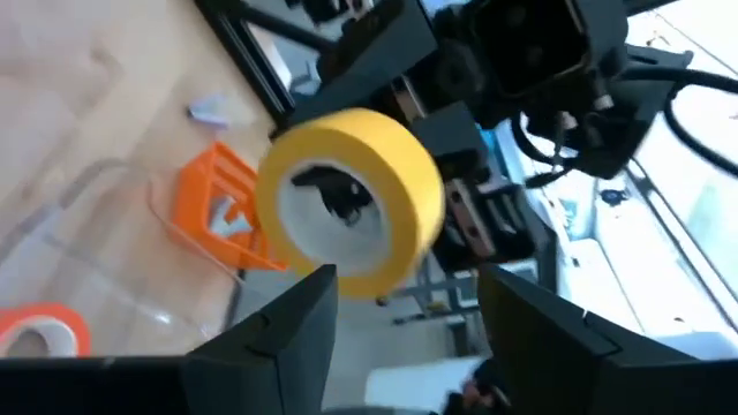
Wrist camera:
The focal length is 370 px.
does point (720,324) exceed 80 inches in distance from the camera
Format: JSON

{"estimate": true}

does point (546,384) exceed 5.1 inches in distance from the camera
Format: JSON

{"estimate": false}

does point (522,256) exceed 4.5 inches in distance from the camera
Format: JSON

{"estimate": true}

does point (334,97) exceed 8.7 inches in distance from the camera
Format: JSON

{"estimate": false}

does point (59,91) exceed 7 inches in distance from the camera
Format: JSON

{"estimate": true}

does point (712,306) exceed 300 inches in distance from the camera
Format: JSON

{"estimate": false}

